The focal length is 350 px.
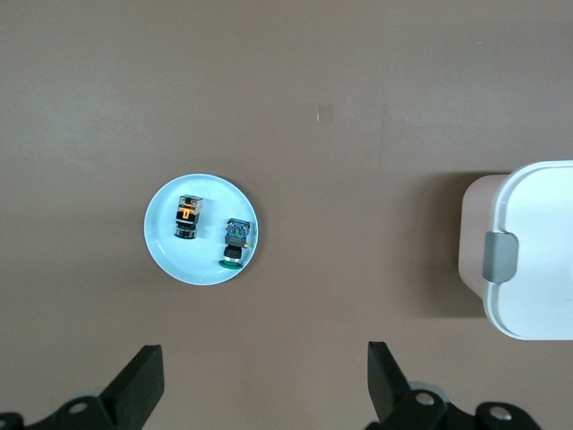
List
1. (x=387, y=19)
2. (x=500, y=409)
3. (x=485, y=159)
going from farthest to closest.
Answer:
(x=485, y=159) > (x=387, y=19) > (x=500, y=409)

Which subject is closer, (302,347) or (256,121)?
(256,121)

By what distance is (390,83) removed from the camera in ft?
1.787

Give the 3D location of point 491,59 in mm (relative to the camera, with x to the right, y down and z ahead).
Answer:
(318, -250, 540)

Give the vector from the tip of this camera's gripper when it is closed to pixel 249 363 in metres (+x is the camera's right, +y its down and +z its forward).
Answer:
(-0.061, 0.196, 0.454)

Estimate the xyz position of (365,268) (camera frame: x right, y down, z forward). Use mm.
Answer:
(130, 84, 592)

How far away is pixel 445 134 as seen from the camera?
55.8cm

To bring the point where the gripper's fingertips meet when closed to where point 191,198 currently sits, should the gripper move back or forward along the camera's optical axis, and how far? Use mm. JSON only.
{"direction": "forward", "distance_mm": 377}

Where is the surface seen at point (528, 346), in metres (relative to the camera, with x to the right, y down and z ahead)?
(0.429, 0.229, 0.617)

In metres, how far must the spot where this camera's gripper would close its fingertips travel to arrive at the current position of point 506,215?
0.390

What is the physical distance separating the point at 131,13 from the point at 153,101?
0.132 meters

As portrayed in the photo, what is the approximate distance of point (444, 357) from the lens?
620 millimetres

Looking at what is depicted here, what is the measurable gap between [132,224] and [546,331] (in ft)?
2.061

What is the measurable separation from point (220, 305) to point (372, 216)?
0.986 ft

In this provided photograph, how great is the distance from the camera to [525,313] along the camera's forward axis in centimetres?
44.9

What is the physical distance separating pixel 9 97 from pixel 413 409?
69.5 centimetres

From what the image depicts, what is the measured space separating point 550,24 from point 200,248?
2.143 ft

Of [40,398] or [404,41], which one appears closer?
[404,41]

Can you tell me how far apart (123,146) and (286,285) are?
0.351m

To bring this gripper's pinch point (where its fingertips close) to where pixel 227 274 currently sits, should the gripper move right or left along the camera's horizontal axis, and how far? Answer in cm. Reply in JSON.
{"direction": "left", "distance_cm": 9.2}

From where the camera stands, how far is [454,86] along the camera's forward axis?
21.50 inches

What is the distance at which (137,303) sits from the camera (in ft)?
1.961

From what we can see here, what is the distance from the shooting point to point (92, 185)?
0.565 meters

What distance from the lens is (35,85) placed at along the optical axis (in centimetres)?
53.9

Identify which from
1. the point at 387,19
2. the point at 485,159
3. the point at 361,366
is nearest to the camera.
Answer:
the point at 387,19

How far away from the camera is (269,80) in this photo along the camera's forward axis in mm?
542

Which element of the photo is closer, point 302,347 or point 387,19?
point 387,19
